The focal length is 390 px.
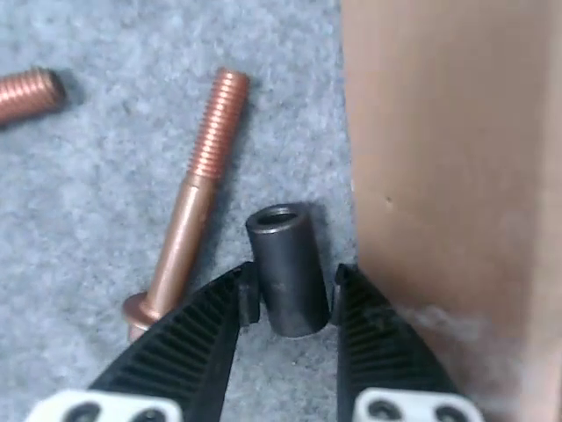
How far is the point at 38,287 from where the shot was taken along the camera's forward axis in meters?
0.10

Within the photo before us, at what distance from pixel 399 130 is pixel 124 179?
0.07 meters

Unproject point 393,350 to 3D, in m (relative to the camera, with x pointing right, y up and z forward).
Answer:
(0.022, -0.029, 0.084)

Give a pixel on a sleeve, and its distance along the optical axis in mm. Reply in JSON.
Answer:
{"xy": [283, 251], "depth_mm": 97}

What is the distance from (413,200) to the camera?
0.246 ft

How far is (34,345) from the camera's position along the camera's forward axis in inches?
4.23

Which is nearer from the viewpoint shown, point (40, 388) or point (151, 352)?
point (151, 352)

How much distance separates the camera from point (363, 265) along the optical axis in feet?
0.37

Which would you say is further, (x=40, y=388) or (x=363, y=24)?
(x=40, y=388)

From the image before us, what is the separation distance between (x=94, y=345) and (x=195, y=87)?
0.248 ft

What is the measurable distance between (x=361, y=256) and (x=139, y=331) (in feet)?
0.20

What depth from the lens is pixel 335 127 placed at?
0.10 meters

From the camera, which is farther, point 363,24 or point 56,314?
point 56,314

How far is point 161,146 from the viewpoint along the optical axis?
97 mm

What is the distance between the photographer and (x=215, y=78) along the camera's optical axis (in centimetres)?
9.0

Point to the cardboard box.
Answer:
(439, 158)

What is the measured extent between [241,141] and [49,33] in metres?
0.05

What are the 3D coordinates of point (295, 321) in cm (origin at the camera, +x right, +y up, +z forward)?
(0.2, -2.9, 10.4)

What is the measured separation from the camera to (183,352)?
8.5 centimetres
